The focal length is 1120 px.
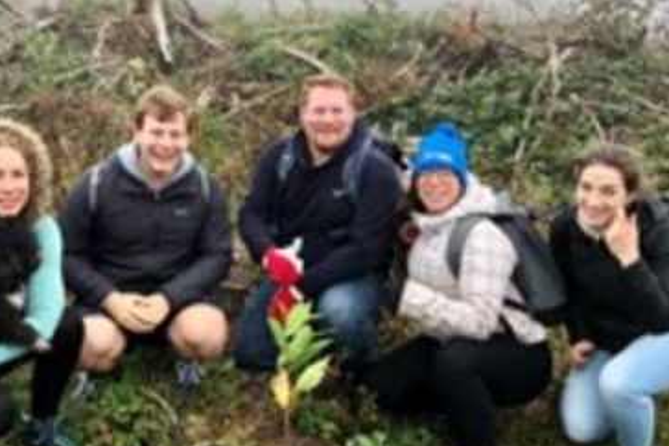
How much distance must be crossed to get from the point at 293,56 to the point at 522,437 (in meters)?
6.62

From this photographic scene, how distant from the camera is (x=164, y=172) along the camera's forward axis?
5.19 metres

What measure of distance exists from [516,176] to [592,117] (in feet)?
3.54

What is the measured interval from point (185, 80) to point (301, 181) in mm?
6193

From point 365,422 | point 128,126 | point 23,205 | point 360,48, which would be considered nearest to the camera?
point 23,205

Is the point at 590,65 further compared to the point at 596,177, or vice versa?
the point at 590,65

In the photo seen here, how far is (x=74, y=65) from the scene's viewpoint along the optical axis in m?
11.4

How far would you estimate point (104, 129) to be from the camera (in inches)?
356

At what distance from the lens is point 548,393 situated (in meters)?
5.47

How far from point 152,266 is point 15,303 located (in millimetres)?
932

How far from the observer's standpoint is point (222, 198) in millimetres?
5423

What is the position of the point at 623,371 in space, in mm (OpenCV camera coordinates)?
(1204, 619, 4761)

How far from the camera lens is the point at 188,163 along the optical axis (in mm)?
5317

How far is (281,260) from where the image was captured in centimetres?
529

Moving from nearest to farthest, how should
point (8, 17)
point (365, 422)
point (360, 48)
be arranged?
point (365, 422) < point (360, 48) < point (8, 17)

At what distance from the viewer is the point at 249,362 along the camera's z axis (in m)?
5.46

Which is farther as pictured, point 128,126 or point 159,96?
point 128,126

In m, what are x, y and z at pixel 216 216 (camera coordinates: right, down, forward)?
(-0.57, -0.03, 5.39)

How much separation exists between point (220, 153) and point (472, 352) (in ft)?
16.2

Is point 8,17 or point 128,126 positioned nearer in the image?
point 128,126

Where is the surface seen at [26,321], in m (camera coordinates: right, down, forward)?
(-1.25, 0.40, 4.46)

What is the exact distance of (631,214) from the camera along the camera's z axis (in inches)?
187

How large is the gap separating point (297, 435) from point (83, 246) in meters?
1.35
